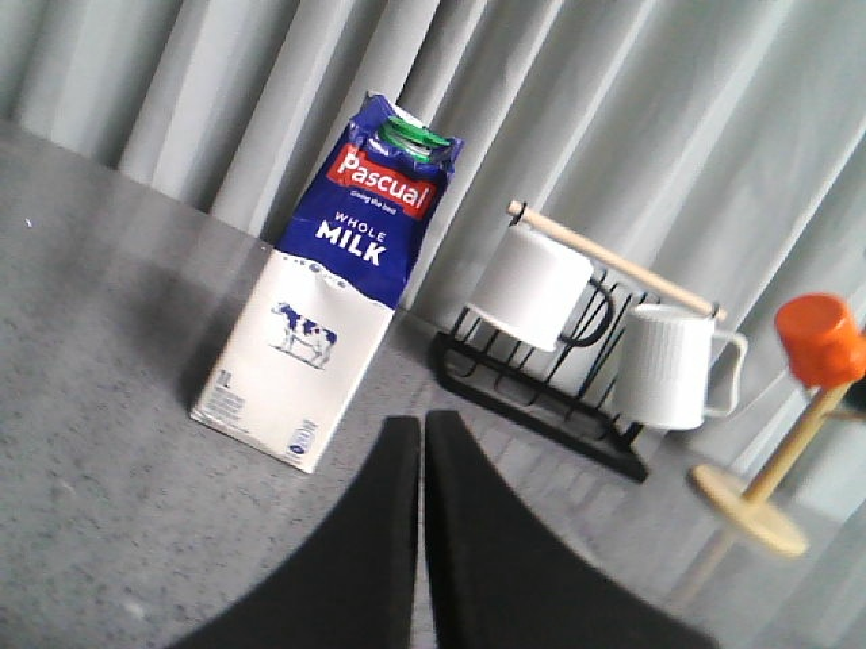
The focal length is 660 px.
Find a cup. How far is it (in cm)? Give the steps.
Location: (659, 392)
Opposite edges: (669, 429), (690, 312)
Span in the image = √((690 - 669)² + (429 - 312)²) = 119 px
True span ≈ 10.8 cm
Depth = focal length · true span / span in the image = 660 · 10.8 / 119 = 59.9 cm
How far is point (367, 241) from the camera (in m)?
0.35
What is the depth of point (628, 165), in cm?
78.4
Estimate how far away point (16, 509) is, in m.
0.26
